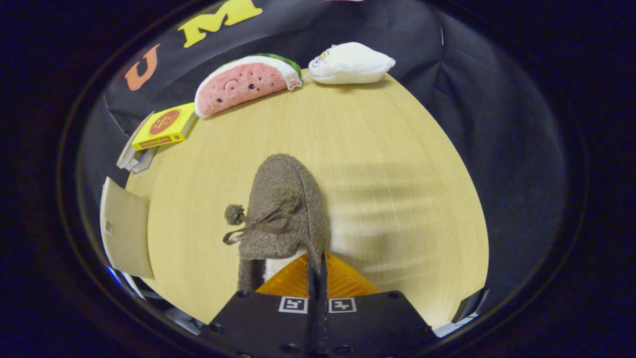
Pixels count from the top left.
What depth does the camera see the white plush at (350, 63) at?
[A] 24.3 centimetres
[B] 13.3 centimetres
A
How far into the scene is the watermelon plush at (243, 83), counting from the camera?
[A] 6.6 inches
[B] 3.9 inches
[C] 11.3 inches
C
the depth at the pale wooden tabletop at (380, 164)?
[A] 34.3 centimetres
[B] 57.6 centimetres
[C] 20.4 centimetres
C
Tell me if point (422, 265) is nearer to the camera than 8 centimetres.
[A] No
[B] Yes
A
